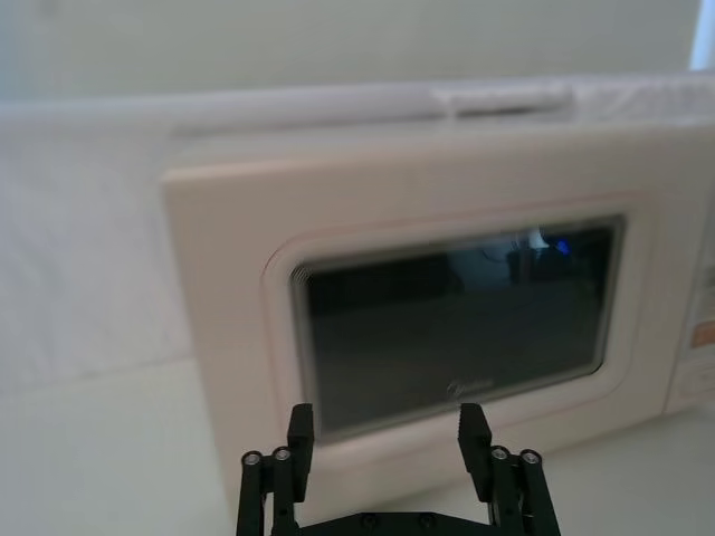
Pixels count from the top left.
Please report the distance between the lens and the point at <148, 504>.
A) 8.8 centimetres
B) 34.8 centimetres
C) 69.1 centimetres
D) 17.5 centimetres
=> B)
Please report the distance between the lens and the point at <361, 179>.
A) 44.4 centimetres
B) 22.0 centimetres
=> B)
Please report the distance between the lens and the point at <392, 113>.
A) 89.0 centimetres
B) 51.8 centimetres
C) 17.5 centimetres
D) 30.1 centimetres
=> B)
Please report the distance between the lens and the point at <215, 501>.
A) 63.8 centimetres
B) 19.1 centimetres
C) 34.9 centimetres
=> C)
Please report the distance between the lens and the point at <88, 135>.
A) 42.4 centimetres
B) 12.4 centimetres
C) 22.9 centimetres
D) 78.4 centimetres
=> A)
